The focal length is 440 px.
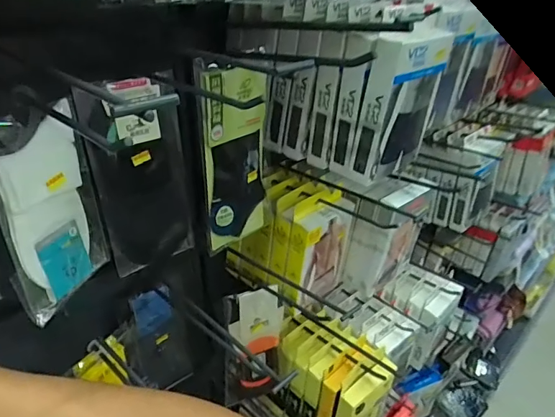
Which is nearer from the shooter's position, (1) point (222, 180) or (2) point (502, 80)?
(1) point (222, 180)

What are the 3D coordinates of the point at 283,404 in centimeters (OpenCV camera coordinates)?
(1.3, 40.8, 91.8)

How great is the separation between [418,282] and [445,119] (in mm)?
440

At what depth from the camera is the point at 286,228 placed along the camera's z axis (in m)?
0.708

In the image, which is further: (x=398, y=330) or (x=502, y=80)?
(x=398, y=330)

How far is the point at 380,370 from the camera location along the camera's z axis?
0.785m

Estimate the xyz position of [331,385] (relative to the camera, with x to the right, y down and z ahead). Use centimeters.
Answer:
(9.6, 31.2, 77.6)

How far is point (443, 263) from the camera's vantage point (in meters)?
1.209

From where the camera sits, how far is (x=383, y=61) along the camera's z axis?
1.563 ft

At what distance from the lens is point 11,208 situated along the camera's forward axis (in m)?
0.392

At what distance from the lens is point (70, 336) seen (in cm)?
64.0

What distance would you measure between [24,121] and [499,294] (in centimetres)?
149.3

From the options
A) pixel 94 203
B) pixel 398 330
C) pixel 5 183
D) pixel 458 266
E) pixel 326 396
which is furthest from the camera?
pixel 458 266

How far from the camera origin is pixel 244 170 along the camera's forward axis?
579 millimetres

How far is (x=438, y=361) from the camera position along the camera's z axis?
117.7 centimetres

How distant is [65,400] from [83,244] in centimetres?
21.1

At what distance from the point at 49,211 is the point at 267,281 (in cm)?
44.0

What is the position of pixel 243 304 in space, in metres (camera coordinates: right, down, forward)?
(-0.053, 0.148, 0.682)

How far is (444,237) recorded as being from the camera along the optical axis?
1.215m

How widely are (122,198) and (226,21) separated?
28.9cm

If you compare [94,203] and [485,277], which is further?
[485,277]

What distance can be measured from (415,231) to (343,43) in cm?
43.1

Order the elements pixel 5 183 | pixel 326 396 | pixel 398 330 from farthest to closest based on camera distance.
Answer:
pixel 398 330 > pixel 326 396 > pixel 5 183
